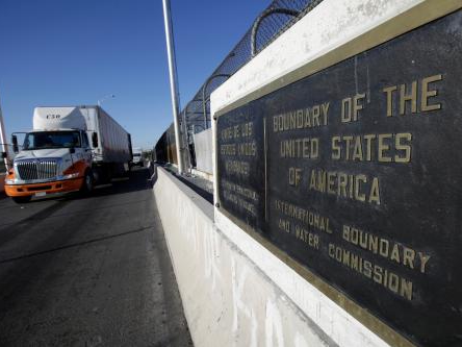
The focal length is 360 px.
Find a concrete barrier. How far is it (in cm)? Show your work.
Location: (224, 280)
Opposite edges: (153, 191), (280, 345)
Apparent size = √((280 - 153)² + (345 - 191)²) = 200 px
Actual size ≈ 194.8 cm
Depth = focal length × actual size / apparent size = 360 × 194.8 / 200 = 350.6 cm
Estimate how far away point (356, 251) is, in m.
2.678
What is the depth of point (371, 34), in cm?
261.0
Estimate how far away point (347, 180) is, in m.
2.699
